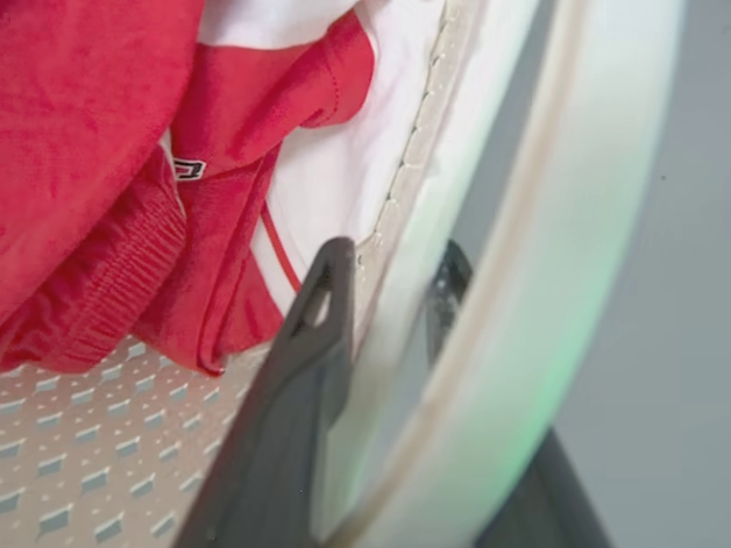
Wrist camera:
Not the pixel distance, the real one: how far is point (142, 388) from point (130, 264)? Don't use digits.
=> Five centimetres.
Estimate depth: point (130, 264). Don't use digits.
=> Twenty centimetres.
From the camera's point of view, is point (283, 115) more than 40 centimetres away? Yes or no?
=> No.
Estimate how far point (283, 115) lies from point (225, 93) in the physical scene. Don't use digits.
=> Two centimetres.
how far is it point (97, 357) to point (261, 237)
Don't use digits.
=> Seven centimetres.
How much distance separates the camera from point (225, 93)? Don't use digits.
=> Twenty centimetres.
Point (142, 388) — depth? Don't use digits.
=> Twenty-two centimetres.
